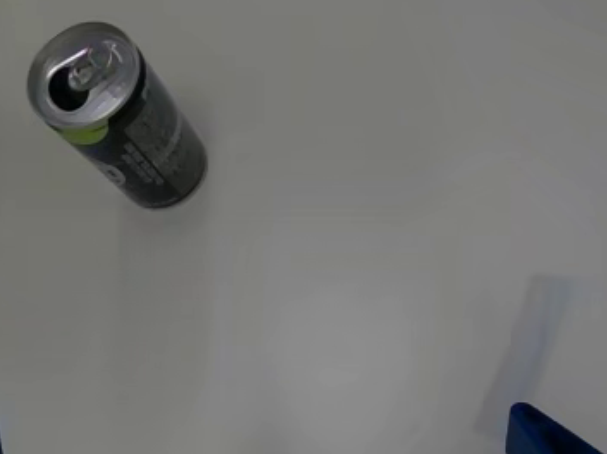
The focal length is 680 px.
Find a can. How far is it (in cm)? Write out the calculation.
Position in the image: (100, 92)
Edges: (83, 154), (157, 79)
Apparent size = √((157 − 83)² + (154 − 79)²) = 105 px
True size ≈ 4.7 cm
Distance = focal length × true size ÷ apparent size = 680 × 4.7 ÷ 105 = 30.4 cm
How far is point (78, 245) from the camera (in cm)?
38.5
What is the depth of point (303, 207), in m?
0.36
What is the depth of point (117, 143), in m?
0.30
